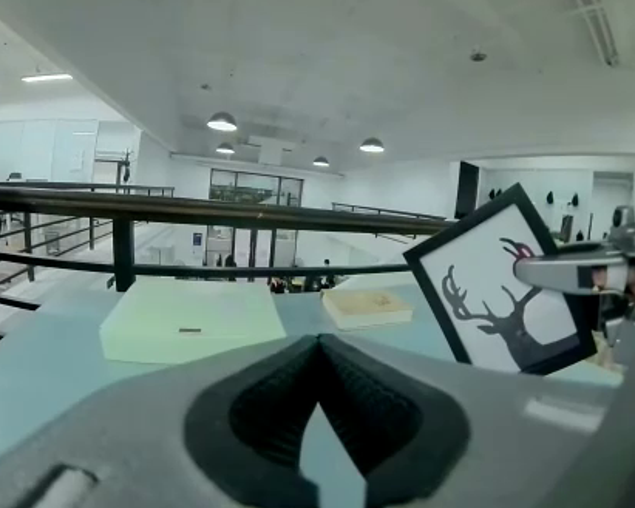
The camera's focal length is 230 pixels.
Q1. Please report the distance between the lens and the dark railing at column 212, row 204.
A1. around 669 mm

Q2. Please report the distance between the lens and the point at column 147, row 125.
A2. around 3215 mm

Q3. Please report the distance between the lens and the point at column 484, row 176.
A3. around 4669 mm

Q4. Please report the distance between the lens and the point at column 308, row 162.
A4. around 6602 mm

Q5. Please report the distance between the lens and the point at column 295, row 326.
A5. around 541 mm

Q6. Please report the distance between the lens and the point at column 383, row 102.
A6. around 4083 mm

